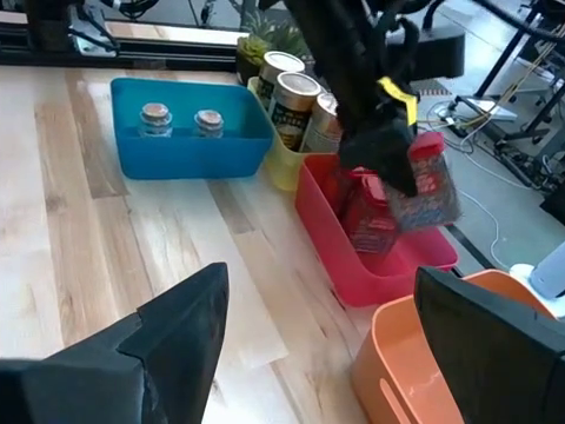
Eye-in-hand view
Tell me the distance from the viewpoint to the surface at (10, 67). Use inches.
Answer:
Close to 21.2 in.
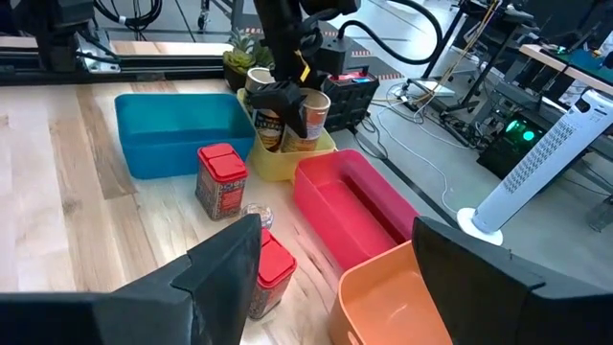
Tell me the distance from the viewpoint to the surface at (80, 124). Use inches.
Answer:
Close to 18.9 in.
